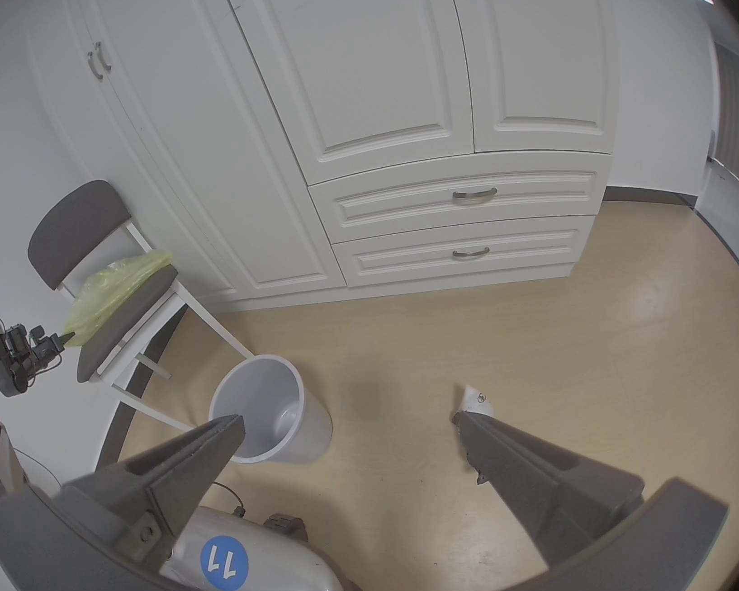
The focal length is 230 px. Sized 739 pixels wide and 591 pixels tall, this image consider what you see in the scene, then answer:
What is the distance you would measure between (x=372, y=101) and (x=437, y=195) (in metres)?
0.257

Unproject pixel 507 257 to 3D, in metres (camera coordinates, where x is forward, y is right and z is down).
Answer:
(0.662, 0.421, -0.116)

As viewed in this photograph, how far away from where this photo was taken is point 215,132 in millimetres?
413

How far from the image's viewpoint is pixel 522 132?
40.4 centimetres

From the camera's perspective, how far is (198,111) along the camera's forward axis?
36.9 cm

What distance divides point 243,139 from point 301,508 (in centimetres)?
89.4

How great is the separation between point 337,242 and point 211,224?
40.0 centimetres

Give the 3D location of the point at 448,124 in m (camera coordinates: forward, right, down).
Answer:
(0.418, 0.171, -0.355)

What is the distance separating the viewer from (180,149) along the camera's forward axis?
0.428 m

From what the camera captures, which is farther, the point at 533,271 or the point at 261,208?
the point at 533,271

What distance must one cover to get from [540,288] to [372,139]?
0.704 m

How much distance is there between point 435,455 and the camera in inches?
18.58

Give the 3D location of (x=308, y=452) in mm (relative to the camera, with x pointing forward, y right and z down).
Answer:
(441, -129, 347)

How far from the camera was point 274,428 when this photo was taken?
573 millimetres

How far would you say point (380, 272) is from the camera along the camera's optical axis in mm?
743

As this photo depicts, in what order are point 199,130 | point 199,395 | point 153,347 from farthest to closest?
point 153,347 > point 199,395 > point 199,130

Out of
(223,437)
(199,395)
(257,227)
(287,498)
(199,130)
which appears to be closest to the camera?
(223,437)

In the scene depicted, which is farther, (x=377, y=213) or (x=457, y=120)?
(x=377, y=213)

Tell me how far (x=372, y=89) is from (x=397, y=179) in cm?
20.2

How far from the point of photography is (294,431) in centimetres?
34.9

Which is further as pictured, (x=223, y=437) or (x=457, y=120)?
(x=457, y=120)

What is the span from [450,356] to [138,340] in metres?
0.832

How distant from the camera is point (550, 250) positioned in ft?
2.070
